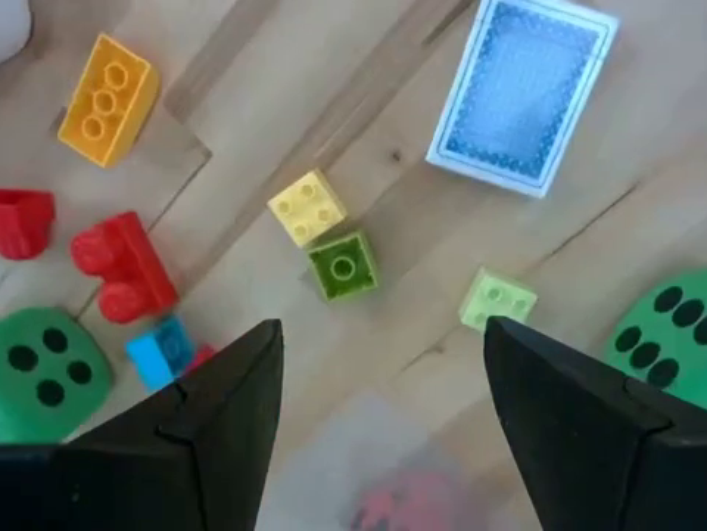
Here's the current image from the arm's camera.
Prompt: What size is the yellow block at (120, 83) along its longest edge? Use cm. Answer in JSON.
Response: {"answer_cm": 6.4}

